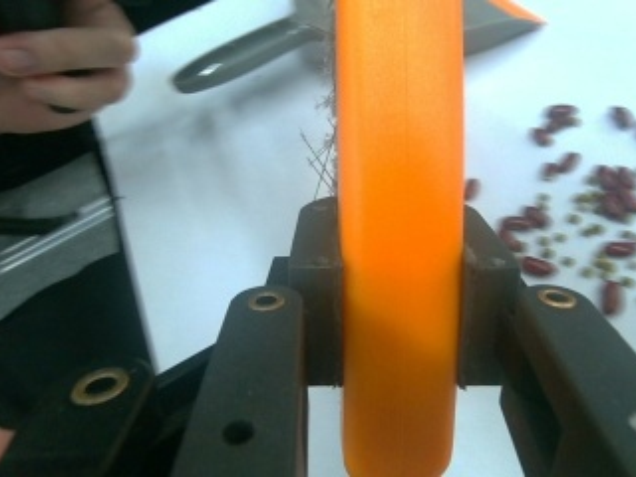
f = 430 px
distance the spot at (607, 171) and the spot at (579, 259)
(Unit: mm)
They're about 59 millimetres apart.
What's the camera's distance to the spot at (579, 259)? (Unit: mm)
The depth is 200 millimetres.
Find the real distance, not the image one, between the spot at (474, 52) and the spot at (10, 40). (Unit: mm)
Looks like 263 millimetres.
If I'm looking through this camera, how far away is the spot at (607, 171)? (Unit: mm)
221 millimetres.
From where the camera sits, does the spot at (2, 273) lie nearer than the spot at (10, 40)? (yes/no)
No
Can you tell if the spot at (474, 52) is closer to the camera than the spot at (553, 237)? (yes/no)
No
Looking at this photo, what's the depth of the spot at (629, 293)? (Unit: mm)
Somewhere near 185 millimetres.
